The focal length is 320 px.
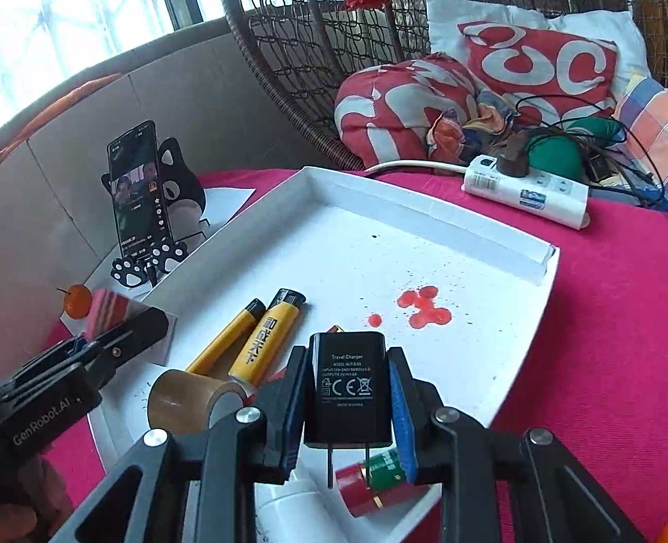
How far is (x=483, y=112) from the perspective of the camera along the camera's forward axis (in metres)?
0.446

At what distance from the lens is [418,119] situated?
1.149 feet

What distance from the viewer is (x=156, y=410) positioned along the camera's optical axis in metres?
0.153

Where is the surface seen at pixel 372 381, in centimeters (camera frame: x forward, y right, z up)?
(10.1, 1.3, -3.7)

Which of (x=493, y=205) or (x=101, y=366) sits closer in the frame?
(x=101, y=366)

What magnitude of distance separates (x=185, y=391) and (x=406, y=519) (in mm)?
134

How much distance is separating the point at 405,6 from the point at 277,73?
1.526ft

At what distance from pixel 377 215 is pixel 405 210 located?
1.28 inches

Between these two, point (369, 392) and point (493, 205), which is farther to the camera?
point (493, 205)

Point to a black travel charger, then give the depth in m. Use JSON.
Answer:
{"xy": [349, 388], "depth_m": 0.100}

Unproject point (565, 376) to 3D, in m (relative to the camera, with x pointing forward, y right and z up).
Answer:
(0.151, 0.144, -0.066)

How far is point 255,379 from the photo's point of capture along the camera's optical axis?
0.643ft

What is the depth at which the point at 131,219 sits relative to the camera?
0.292 metres

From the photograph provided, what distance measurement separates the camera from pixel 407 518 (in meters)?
0.109

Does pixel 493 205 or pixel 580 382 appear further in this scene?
pixel 493 205

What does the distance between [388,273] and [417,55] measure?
0.638 m

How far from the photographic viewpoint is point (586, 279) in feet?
0.622

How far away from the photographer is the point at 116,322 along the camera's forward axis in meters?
0.133
